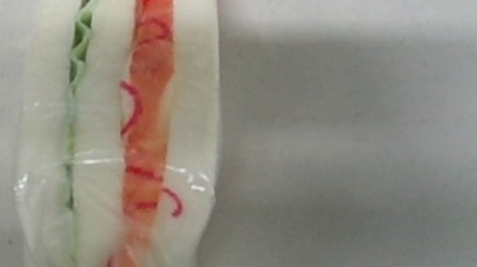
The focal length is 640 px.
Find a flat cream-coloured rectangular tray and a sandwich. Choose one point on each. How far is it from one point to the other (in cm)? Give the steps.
Flat cream-coloured rectangular tray: at (451, 22), depth: about 20.0 cm
Sandwich: at (121, 119), depth: about 16.3 cm
Difference across the image: about 10.5 cm
Depth difference = 20.0 - 16.3 = 3.7 cm
Straight-line distance = sqrt(difference across the image^2 + depth difference^2) = sqrt(10.5^2 + 3.7^2) = 11.1 cm
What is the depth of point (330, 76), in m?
0.206
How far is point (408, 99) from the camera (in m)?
0.206
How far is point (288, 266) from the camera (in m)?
0.223
